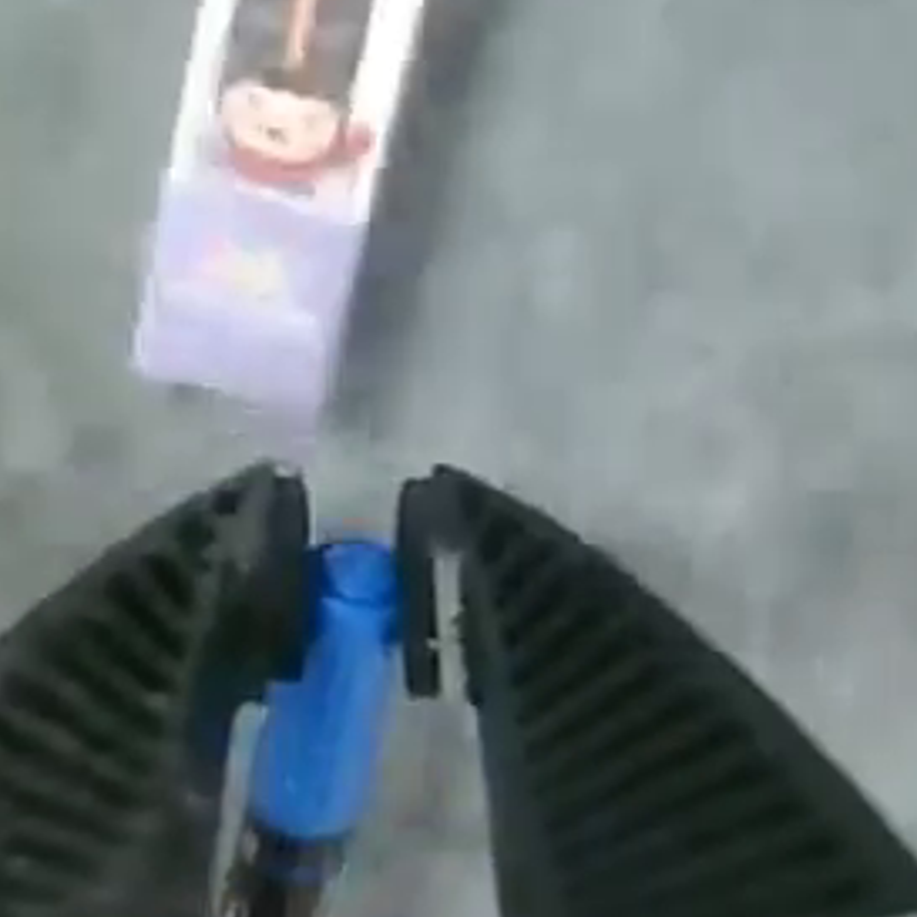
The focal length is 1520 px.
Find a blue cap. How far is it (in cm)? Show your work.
Pixel: (317, 757)
Edges: (299, 837), (362, 541)
Apparent size = sqrt((362 - 299)**2 + (837 - 541)**2) = 303 px
Actual size ~ 2.7 cm
Distance from the camera = focal length * actual size / apparent size = 1520 * 2.7 / 303 = 13.5 cm
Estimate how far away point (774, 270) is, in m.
0.13
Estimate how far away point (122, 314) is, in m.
0.14
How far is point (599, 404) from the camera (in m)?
0.14
